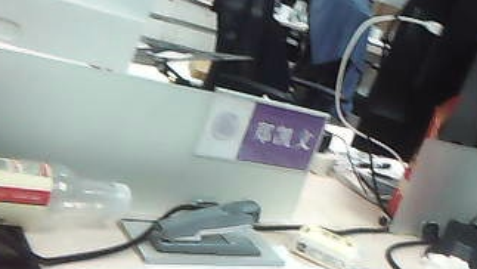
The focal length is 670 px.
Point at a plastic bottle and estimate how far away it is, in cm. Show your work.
Position in the image: (33, 194)
Opposite edges: (27, 226), (37, 162)
Apparent span = sqrt((37 - 27)**2 + (226 - 162)**2) = 65 px
Physical span ~ 6.2 cm
Distance from the camera = focal length * physical span / apparent span = 670 * 6.2 / 65 = 63.9 cm
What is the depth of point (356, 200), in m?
1.182
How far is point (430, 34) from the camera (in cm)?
123.1
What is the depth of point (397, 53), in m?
1.239
